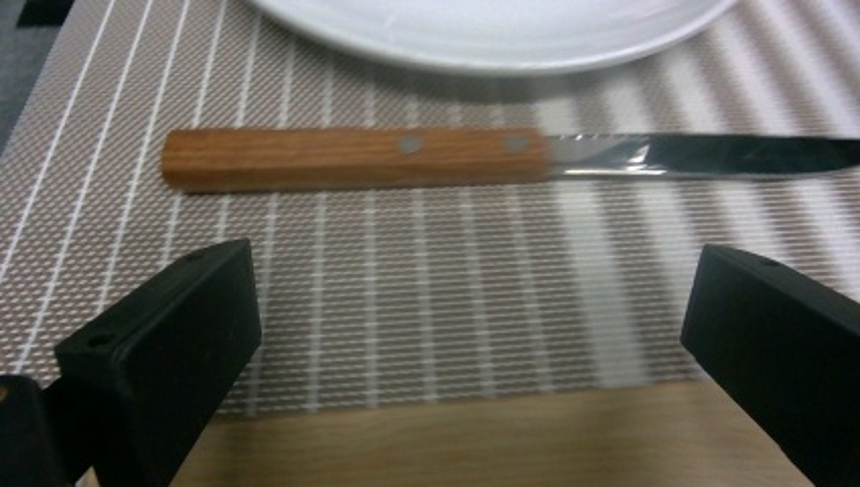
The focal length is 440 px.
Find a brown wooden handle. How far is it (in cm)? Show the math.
Position in the image: (216, 159)
Endpoints: (163, 161), (546, 156)
Apparent size = sqrt((546 - 163)^2 + (161 - 156)^2) = 383 px
Physical size ≈ 9.7 cm
Depth = focal length * physical size / apparent size = 440 * 9.7 / 383 = 11.1 cm
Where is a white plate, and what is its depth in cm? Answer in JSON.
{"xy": [512, 37], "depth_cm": 14.0}
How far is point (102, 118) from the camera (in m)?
0.13
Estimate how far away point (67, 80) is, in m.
0.14
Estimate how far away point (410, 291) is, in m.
0.11
